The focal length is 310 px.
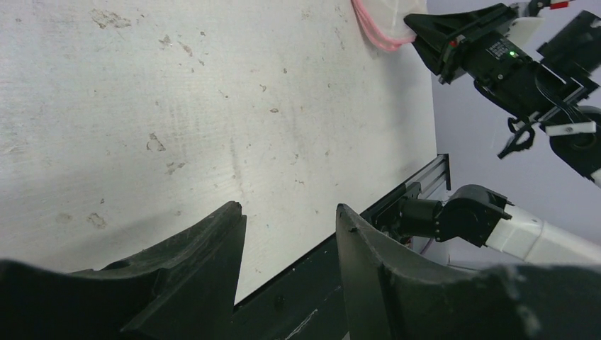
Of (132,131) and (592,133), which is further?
(592,133)

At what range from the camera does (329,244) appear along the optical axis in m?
0.374

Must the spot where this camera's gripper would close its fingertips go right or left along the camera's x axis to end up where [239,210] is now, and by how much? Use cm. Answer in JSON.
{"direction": "left", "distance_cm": 2.1}

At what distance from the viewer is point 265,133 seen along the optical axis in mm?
288

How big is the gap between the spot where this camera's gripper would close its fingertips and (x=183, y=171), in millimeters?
111

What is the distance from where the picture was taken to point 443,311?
43 mm

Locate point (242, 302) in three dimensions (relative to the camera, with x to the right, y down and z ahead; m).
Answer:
(-0.050, 0.115, 0.271)

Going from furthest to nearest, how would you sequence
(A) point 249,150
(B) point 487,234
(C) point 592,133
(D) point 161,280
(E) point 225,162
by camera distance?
(B) point 487,234 → (C) point 592,133 → (A) point 249,150 → (E) point 225,162 → (D) point 161,280

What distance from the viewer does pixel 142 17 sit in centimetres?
20.1

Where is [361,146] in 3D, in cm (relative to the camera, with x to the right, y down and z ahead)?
(8.6, -3.7, 42.7)

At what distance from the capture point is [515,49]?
367mm

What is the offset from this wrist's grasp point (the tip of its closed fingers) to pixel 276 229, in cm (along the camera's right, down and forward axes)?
(-1.7, 3.7, 15.1)

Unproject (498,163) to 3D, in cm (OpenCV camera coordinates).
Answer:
(44.5, -2.2, 67.8)

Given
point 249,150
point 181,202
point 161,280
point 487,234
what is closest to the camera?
point 161,280

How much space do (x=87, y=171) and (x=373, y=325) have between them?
0.595ft

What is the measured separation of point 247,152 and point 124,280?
0.225 metres

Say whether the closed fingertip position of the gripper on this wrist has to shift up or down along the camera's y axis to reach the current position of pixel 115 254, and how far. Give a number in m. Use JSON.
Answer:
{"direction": "down", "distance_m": 0.034}

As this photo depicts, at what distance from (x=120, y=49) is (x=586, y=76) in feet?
1.458

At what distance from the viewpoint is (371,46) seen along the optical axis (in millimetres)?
450

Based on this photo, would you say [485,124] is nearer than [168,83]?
No

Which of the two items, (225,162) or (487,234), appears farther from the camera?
(487,234)

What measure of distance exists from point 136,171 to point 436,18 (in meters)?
0.422

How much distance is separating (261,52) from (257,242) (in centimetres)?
17.5

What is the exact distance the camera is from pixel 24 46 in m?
0.156

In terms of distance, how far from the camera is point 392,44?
444 millimetres

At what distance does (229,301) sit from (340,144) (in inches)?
11.56

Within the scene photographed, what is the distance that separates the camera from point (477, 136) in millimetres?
688
